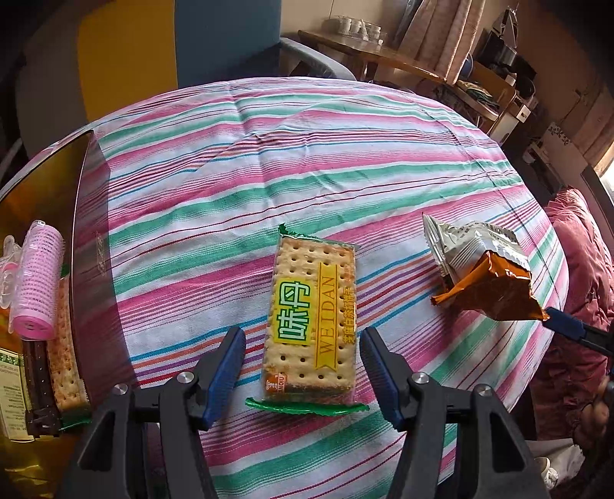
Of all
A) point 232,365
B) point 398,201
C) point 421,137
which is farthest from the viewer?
point 421,137

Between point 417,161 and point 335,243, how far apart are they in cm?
19.4

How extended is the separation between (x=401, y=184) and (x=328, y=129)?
10.8 centimetres

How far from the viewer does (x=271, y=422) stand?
0.342ft

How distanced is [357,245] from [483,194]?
24.0cm

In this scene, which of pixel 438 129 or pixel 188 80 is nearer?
pixel 438 129

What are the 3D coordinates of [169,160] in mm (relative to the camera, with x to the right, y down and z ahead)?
(-126, -103, 183)

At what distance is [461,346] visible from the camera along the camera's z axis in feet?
0.45

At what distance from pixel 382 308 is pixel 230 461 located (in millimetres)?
130

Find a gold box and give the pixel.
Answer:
[88,230]

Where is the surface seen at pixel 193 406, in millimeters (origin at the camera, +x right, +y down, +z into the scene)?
(-36, 46, 63)

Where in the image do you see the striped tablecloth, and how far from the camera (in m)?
[307, 173], 0.196 m

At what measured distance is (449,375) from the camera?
126 mm

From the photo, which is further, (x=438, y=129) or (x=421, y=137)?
(x=438, y=129)

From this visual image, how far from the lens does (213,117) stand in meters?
0.22

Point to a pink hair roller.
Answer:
[37, 276]

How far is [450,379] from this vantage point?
124 millimetres

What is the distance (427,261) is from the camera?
168 mm

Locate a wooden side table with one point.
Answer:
(384, 58)

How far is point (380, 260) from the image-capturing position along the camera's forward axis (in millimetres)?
161

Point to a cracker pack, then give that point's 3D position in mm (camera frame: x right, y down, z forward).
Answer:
(311,319), at (5, 25, 116)

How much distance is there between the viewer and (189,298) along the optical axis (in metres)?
0.13
